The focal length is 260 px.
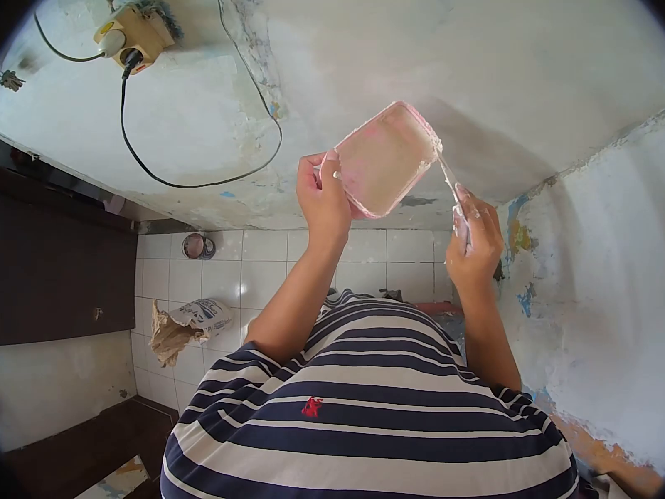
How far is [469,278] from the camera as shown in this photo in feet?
0.981

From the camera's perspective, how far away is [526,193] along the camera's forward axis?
29.23 inches

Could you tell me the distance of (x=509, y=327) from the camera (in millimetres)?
830

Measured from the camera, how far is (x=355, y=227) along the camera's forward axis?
4.896ft

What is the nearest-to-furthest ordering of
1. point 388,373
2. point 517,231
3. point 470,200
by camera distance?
point 388,373, point 470,200, point 517,231

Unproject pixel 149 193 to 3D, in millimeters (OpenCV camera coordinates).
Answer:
(-742, -232, 824)

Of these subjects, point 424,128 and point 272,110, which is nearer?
point 424,128

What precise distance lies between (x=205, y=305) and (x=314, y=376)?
1248 millimetres

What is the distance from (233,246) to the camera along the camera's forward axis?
61.27 inches

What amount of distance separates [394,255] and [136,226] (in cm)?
195.5

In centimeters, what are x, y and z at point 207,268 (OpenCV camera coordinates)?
(-81.8, 11.9, 153.7)

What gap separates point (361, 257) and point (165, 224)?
144.1 cm

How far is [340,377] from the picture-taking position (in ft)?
0.800

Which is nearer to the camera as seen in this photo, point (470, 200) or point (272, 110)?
point (470, 200)

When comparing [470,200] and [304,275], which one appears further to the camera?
[304,275]

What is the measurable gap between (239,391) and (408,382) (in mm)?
189

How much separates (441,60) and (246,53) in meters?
0.305

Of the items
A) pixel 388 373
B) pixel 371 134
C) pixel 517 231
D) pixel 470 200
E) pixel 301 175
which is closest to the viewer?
pixel 388 373

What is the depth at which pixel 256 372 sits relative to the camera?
29.8 cm

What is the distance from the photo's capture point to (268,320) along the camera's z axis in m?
0.354

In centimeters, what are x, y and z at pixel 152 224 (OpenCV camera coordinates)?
(-141.5, -20.7, 164.1)

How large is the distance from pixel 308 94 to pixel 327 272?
316 millimetres

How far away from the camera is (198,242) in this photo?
1.453 m
